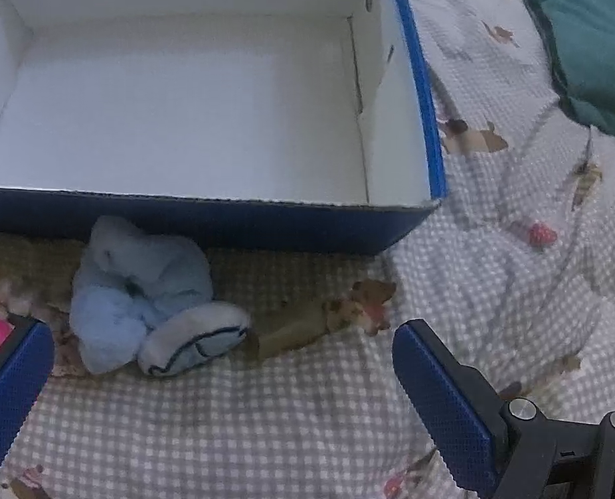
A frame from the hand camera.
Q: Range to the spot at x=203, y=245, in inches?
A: 9.6
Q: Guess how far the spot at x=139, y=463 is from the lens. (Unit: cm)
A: 17.3
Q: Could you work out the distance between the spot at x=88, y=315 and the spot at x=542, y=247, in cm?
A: 28.1
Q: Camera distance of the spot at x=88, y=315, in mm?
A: 178
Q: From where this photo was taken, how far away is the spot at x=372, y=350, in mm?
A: 222
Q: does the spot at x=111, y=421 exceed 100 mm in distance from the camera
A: Yes
